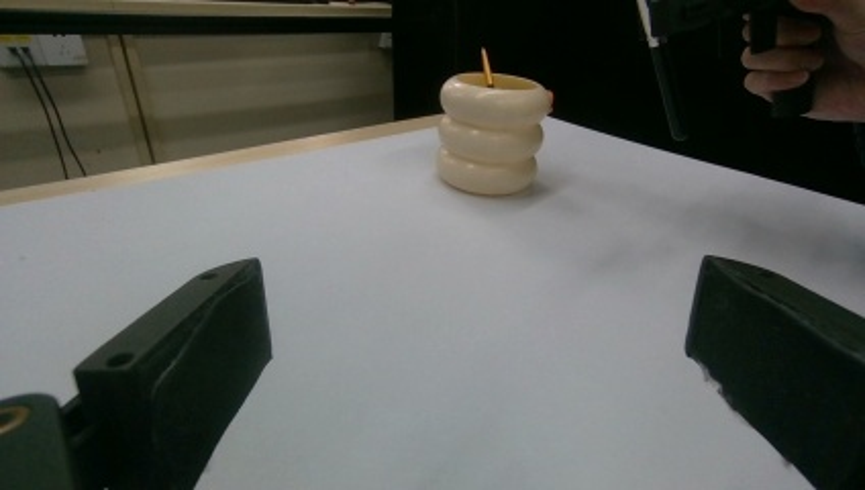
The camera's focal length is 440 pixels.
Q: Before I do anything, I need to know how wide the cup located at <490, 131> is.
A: 9.5 centimetres
